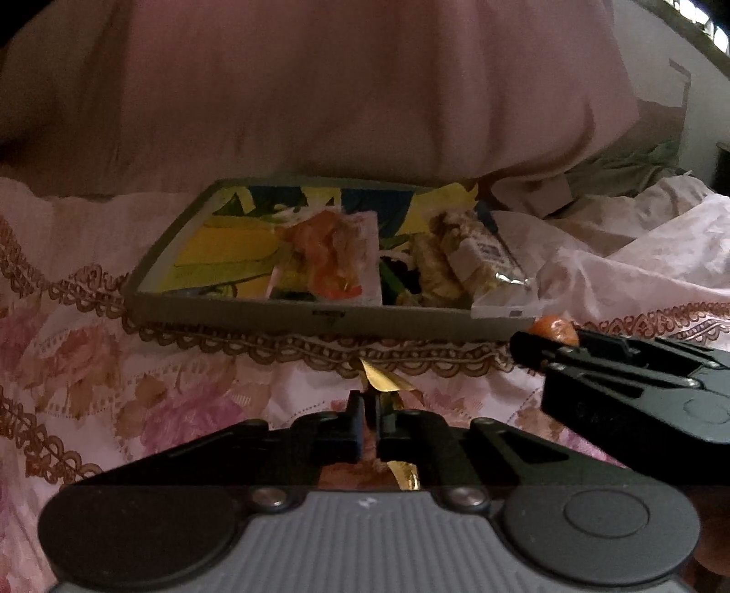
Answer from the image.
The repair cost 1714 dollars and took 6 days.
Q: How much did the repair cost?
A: 1714 dollars
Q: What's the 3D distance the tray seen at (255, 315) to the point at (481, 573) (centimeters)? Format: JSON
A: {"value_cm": 22.7}
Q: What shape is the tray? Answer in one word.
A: Rectangular
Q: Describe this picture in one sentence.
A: A black gripper reaches over a pink flowered cloth towards a shallow tray with a yellow, green and blue inside that holds a few packaged items.
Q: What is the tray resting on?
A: The tray is resting on a pale pink cloth with a flower pattern.
